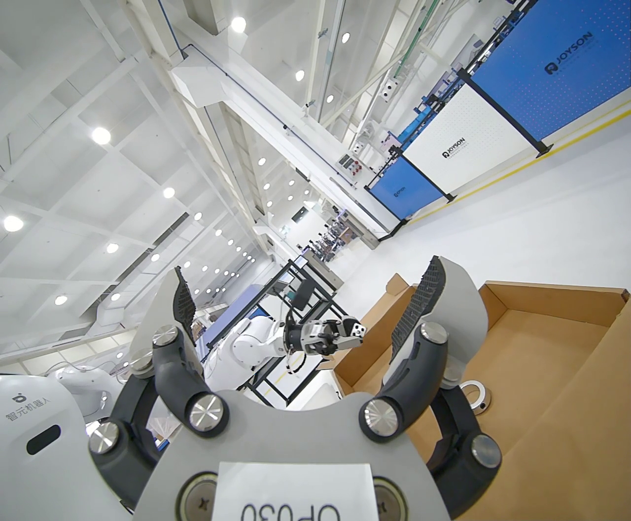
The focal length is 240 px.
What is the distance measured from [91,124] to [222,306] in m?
4.580

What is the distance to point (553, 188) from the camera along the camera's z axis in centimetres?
177.8

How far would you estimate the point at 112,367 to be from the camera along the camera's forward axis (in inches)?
197.21

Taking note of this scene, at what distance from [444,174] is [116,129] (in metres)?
4.492

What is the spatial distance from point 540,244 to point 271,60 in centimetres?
423.1

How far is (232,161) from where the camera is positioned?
15.424 ft

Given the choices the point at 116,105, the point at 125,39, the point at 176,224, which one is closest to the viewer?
the point at 125,39

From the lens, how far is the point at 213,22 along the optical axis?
2.485 m

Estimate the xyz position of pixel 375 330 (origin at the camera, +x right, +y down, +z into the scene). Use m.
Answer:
(0.169, 0.198, 0.651)

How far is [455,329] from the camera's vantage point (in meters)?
0.084

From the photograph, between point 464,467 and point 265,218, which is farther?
point 265,218

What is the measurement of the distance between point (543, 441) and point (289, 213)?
6.316m

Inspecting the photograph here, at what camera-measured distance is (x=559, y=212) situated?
60.79 inches

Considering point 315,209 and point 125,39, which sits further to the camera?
point 315,209

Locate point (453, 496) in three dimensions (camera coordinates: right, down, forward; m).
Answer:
(0.036, 0.062, 0.057)

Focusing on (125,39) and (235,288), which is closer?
(125,39)

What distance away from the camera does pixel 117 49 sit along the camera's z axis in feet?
7.219

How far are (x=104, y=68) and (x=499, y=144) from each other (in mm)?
4575

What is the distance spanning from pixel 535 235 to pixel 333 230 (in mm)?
4275

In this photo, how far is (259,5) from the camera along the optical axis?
2752 mm

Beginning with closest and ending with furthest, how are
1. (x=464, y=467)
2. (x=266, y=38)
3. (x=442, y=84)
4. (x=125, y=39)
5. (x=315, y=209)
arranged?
(x=464, y=467)
(x=125, y=39)
(x=266, y=38)
(x=442, y=84)
(x=315, y=209)

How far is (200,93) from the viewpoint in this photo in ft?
8.568

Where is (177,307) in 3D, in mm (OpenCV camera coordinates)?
(-56, 20, 97)
